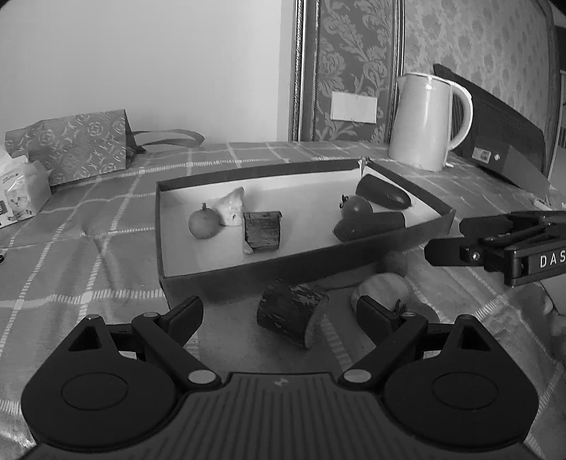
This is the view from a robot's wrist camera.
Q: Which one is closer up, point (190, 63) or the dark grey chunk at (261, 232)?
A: The dark grey chunk at (261, 232).
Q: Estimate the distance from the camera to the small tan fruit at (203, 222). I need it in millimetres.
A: 242 mm.
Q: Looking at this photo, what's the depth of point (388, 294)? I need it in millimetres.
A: 166 mm.
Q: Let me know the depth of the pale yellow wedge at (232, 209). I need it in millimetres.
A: 263 mm.
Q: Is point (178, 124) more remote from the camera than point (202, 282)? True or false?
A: True.
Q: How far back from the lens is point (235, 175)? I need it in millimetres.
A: 337 mm.
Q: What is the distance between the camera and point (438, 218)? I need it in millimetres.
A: 246 mm.
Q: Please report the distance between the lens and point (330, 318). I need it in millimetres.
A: 178 mm.
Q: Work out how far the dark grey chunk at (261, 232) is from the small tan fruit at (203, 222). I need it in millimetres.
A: 62 mm.
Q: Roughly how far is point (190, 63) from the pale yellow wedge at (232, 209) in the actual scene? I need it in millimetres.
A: 617 mm.
